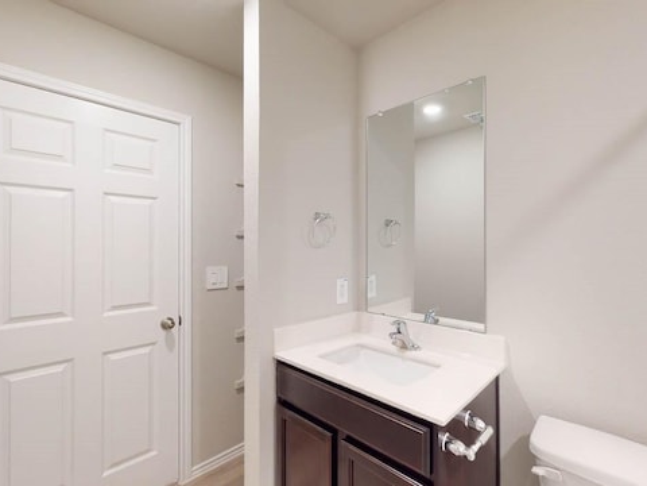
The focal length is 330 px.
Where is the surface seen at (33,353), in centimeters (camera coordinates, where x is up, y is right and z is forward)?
(-50, -131, 159)

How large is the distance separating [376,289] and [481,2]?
1429 millimetres

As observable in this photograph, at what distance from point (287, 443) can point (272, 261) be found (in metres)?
0.78

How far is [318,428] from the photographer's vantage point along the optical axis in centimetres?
126

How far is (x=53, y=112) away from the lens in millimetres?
1637

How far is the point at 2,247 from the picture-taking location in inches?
60.0

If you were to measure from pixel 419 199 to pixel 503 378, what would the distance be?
0.90 metres

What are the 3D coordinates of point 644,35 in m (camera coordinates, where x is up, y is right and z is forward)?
(0.67, 1.04, 0.97)

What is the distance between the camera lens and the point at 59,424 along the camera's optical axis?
5.40 ft

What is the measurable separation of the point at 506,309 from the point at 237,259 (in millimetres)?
1653

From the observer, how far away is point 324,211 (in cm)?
170

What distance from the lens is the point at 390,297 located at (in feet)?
5.79

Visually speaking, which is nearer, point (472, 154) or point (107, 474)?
point (472, 154)

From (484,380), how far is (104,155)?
6.73 ft

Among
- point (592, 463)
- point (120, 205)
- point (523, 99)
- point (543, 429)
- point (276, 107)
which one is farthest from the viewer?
point (120, 205)

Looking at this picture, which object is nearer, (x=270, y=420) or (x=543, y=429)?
(x=543, y=429)

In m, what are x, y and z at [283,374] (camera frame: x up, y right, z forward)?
(-0.57, -0.16, 1.44)

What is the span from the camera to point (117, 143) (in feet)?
5.98

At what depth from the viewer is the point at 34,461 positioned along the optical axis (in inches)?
62.4

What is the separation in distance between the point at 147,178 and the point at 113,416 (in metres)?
1.27

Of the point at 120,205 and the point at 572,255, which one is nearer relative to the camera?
the point at 572,255

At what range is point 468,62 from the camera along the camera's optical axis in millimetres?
1415

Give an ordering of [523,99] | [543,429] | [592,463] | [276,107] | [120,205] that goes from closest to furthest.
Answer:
1. [592,463]
2. [543,429]
3. [523,99]
4. [276,107]
5. [120,205]
